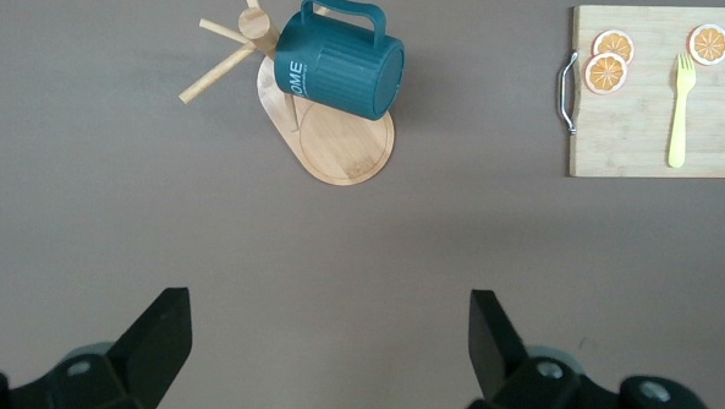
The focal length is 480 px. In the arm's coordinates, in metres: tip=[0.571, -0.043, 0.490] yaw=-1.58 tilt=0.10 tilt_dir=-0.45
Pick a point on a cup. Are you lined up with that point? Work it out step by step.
Cup: at (338, 70)
Where the gripper would land: (337, 185)
Error right in the picture ≈ 0.004 m
Error up in the picture ≈ 0.121 m
Picture right, in the arm's axes = (cos(yaw), sin(yaw)) = (cos(-1.58), sin(-1.58)) = (-0.009, -1.000)
Picture up, in the arm's axes = (-sin(yaw), cos(yaw)) = (1.000, -0.009)
Move = error right * picture right + error up * picture up = 0.004 * (-0.009, -1.000) + 0.121 * (1.000, -0.009) = (0.121, -0.005) m
Goal = tip + move = (0.571, -0.043) + (0.121, -0.005) = (0.692, -0.048) m
Distance to move = sqrt(0.121^2 + (-0.005)^2) = 0.121 m
Lined up (within 0.02 m)? 0.121 >= 0.02, so no
